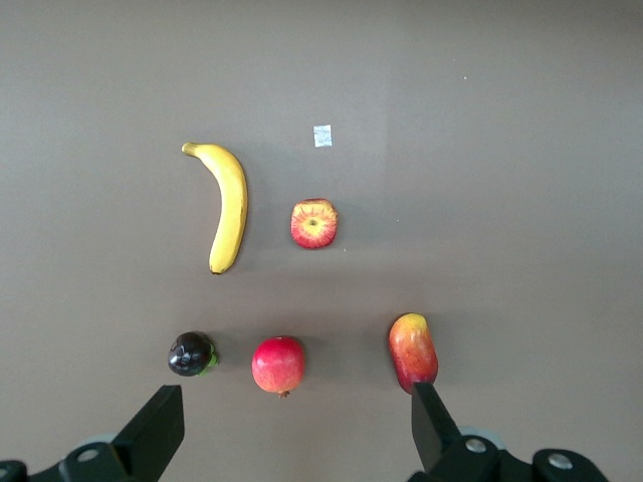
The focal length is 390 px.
The banana seen at (227, 207) is the target. How far do I shift sideways and vertically to align?
124mm left, 82mm up
State the distance between the gripper fingertips and the apple seen at (314, 224).
363mm
Advance the TCP 200mm along its approach direction: would it remain short of the banana seen at (227, 207)?
yes
